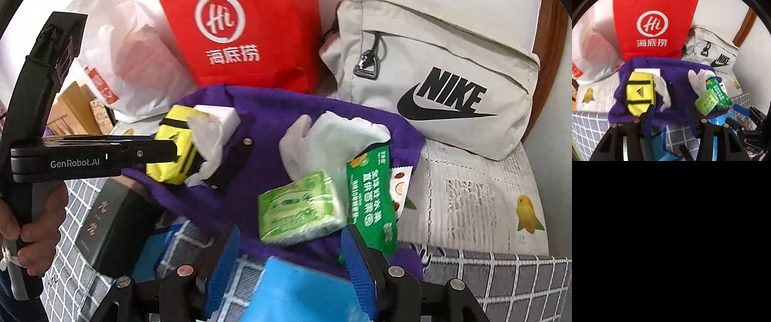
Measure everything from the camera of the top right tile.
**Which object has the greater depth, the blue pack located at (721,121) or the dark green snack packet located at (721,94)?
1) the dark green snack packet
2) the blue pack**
1

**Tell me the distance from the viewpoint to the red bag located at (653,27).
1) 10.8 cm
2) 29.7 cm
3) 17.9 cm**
3

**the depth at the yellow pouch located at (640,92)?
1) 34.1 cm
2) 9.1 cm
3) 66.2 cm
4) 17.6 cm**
4

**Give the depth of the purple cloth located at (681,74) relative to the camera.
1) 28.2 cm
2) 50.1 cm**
1

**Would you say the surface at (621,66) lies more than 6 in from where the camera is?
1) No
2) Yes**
2

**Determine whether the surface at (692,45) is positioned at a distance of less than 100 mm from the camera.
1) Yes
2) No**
2

